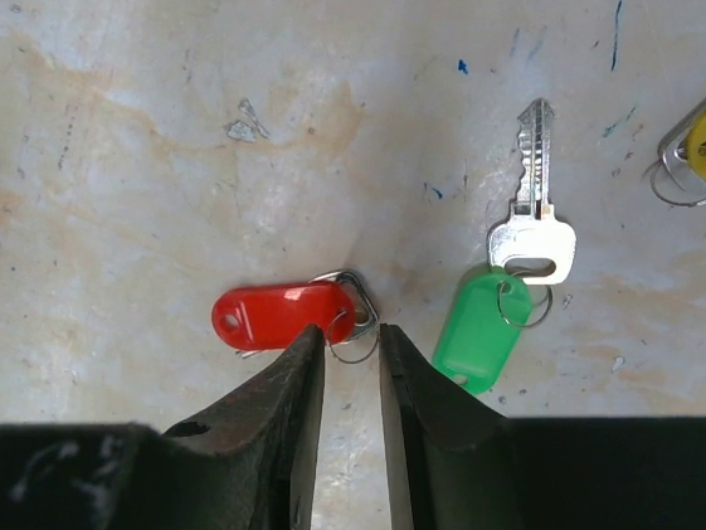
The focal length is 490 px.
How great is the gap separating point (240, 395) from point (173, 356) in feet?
0.324

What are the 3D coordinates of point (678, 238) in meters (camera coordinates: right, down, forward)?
(0.094, -0.008, 0.139)

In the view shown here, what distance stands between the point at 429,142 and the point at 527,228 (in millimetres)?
38

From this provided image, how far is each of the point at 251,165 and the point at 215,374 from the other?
0.259 ft

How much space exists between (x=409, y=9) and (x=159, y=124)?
7.7 centimetres

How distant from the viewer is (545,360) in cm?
16.0

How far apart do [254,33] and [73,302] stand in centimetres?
11.2

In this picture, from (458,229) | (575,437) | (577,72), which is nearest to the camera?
(575,437)

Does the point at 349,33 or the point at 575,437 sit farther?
the point at 349,33

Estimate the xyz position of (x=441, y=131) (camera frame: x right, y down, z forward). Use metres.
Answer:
(0.024, -0.037, 0.135)

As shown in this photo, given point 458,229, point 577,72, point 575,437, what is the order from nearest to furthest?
point 575,437, point 577,72, point 458,229

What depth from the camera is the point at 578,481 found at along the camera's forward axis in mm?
32

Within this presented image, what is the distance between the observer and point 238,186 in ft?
0.488

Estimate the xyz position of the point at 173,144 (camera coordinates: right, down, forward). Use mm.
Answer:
(-53, -35, 146)

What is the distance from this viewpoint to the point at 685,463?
32mm

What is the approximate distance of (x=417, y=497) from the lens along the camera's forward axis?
82 millimetres

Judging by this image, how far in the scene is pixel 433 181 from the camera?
0.141 metres

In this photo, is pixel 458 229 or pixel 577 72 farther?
pixel 458 229

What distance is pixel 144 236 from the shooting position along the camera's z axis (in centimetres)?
15.9

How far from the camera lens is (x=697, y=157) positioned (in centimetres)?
12.6

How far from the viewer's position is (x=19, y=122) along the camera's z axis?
0.149m

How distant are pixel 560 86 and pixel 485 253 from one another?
0.165 ft

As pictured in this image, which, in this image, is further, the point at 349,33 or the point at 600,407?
the point at 600,407
